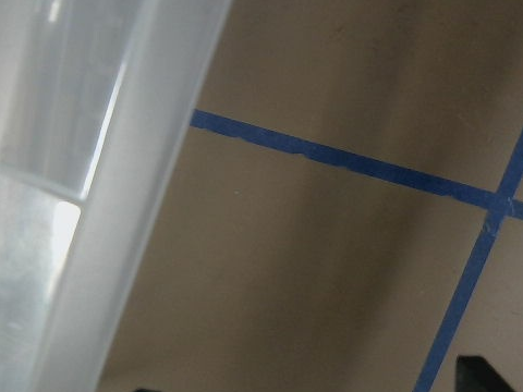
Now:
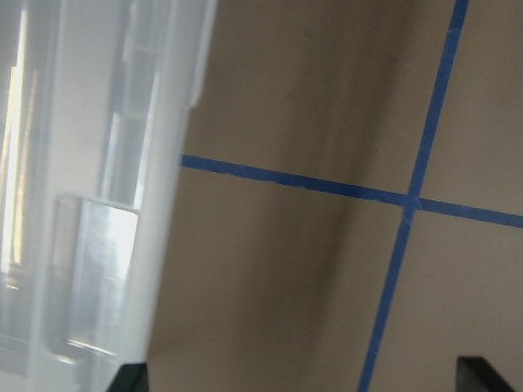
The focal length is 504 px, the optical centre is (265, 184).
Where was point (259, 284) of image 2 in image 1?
[269, 299]
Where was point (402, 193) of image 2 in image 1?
[490, 190]
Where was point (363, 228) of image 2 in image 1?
[426, 234]
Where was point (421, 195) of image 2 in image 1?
[516, 196]
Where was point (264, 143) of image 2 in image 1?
[296, 97]
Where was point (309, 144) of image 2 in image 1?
[363, 105]
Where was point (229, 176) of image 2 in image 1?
[241, 142]
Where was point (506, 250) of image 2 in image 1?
out of view
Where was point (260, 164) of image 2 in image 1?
[288, 129]
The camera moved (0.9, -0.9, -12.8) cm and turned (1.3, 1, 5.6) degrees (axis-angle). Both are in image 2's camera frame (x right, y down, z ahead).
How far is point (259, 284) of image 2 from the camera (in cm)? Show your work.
Same point in image 1: (269, 299)
Lens distortion: small
Without the rotation = (269, 299) rotated by (-1.3, -1, -5.6) degrees = (272, 311)
Parallax in y = 311 - 284 = 27 px
Pixels from centre = 311 - 184 = 127 px
Depth = (focal length · move down - pixels from centre · move ahead) / parallax = (504 · (-0.9) - 127 · (-12.8)) / 27 = (-453.6 - (-1625.6)) / 27 = 1172 / 27 = 43.4 cm
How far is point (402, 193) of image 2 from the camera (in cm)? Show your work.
Same point in image 1: (490, 190)
Lens distortion: small
Without the rotation = (490, 190) rotated by (-1.3, -1, -5.6) degrees = (480, 180)
Parallax in x = 480 - 402 = 78 px
Pixels from centre = 480 - 265 = 215 px
Depth = (focal length · move right - pixels from centre · move ahead) / parallax = (504 · 0.9 - 215 · (-12.8)) / 78 = (453.6 - (-2752)) / 78 = 3205.6 / 78 = 41.1 cm
